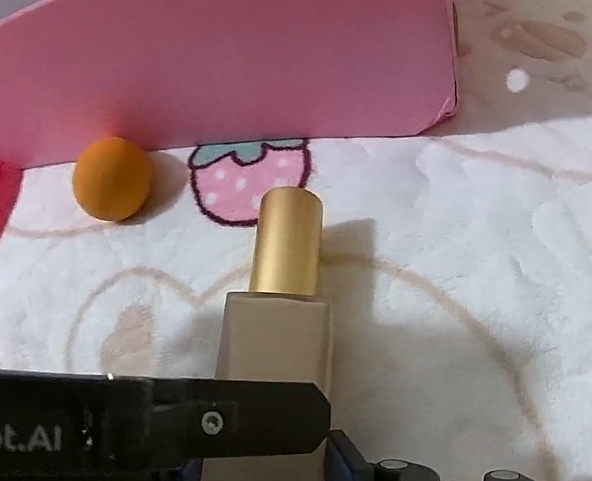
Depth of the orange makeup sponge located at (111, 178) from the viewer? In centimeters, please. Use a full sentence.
The orange makeup sponge located at (111, 178) lies at roughly 23.2 centimeters from the camera.

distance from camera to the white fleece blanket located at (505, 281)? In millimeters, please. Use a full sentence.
The distance between the lens and the white fleece blanket located at (505, 281) is 173 millimeters.

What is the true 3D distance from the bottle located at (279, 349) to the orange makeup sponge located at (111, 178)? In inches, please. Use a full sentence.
Between the bottle located at (279, 349) and the orange makeup sponge located at (111, 178), the distance is 5.5 inches.

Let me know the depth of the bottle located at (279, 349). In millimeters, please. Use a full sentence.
From where the picture was taken, the bottle located at (279, 349) is about 136 millimeters away.

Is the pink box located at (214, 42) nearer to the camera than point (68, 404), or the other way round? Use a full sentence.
In the depth comparison of point (68, 404) and the pink box located at (214, 42), the closer one is point (68, 404).

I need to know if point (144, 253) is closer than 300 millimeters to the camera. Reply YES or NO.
YES.

